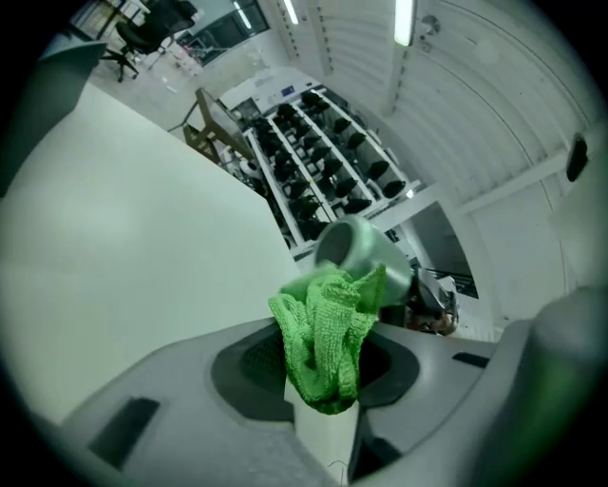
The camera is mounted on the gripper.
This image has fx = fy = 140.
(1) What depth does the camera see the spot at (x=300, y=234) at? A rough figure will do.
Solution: 156 centimetres
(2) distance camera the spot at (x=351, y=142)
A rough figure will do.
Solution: 139 centimetres
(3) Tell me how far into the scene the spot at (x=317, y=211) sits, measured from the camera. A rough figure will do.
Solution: 146 centimetres
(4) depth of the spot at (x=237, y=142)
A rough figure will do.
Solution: 97 centimetres
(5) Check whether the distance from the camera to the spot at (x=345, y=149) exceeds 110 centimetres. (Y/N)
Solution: Y
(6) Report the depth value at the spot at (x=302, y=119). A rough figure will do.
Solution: 158 centimetres
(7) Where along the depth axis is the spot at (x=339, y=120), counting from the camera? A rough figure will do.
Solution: 142 centimetres
